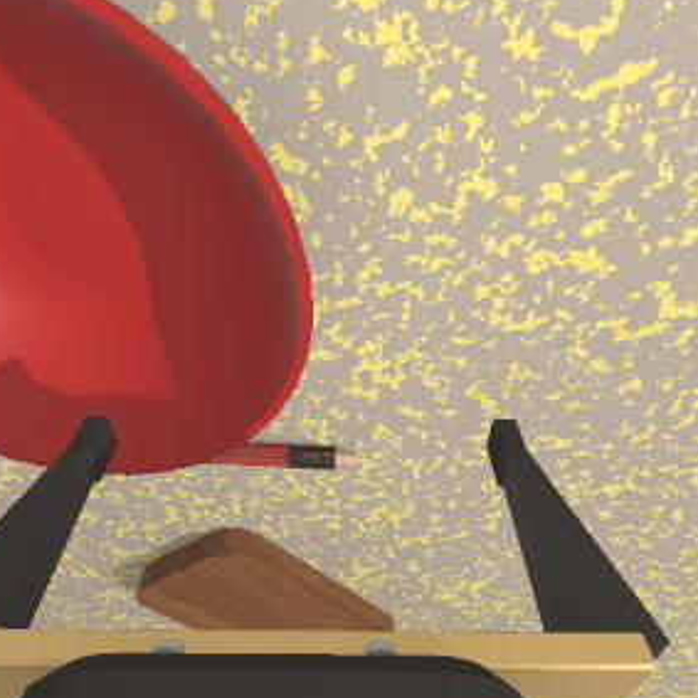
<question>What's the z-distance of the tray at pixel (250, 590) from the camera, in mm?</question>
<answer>315 mm</answer>
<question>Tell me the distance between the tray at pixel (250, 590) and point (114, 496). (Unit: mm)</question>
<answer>107 mm</answer>
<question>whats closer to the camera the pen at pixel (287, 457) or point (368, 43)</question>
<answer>point (368, 43)</answer>
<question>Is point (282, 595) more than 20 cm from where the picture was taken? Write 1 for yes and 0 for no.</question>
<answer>1</answer>
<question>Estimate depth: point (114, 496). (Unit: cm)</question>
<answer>26.3 cm</answer>
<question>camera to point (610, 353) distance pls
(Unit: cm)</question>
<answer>19.4 cm</answer>
